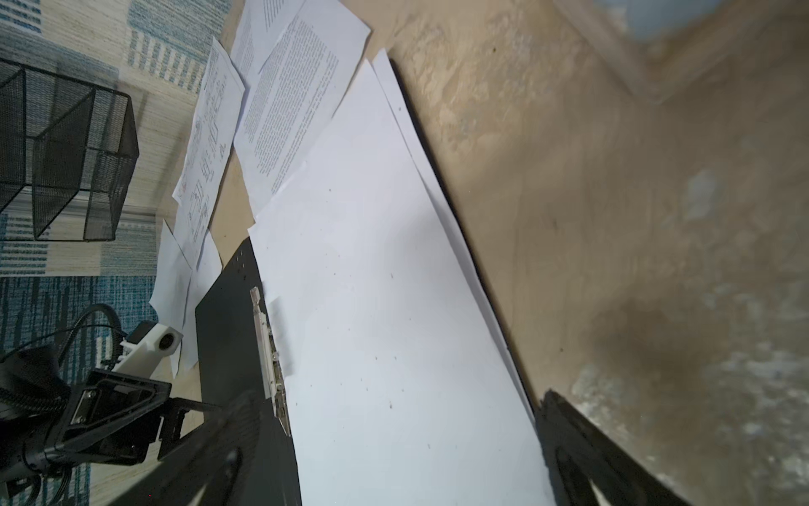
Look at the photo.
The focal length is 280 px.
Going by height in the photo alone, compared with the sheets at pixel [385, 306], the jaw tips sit lower.
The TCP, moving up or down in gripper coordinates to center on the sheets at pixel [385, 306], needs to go 28mm down.
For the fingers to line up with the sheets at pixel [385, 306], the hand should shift 7mm left.
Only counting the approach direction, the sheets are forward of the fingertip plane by 91mm.
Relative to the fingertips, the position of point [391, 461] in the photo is lower.
